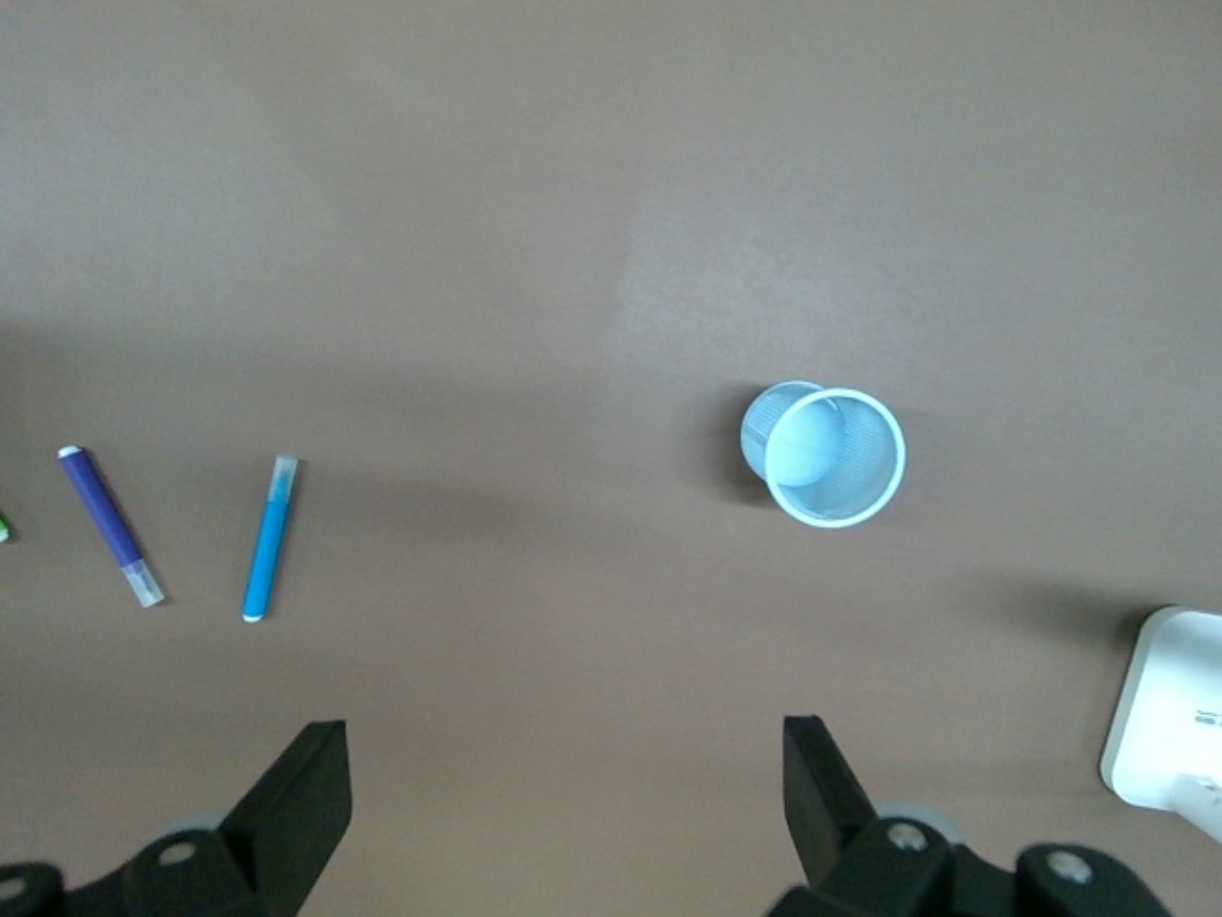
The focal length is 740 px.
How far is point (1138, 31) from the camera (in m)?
0.514
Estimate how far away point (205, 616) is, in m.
0.577
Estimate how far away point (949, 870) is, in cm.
9.8
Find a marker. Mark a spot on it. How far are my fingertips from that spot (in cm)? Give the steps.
Where the fingertips would meet: at (566, 730), depth ≈ 16.4 cm
Marker: at (73, 459), depth ≈ 54.4 cm
Forward = object depth − fingertip depth = 54.4 − 16.4 = 38.0 cm
Right of the fingertips ≈ -39.2 cm
Down from the fingertips ≈ -6.1 cm
Total distance = √(forward² + right² + down²) = √(38.0² + (-39.2)² + (-6.1)²) = 54.9 cm
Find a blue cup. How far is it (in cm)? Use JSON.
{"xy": [825, 447], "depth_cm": 55.4}
